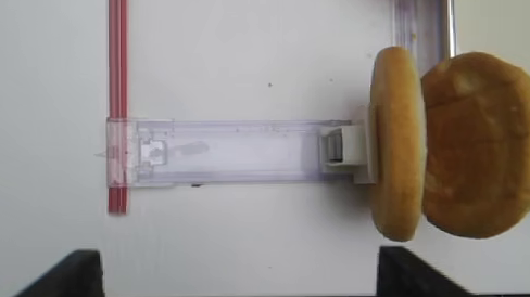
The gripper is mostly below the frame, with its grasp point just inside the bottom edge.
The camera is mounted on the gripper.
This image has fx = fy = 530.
> Find the distance between the bun halves seen at (457,145) and the camera. (Unit: inches) No need to be exact.
10 inches
> With a tolerance of 2 inches, is the gripper pointed at the bun halves seen at (457,145)?
no
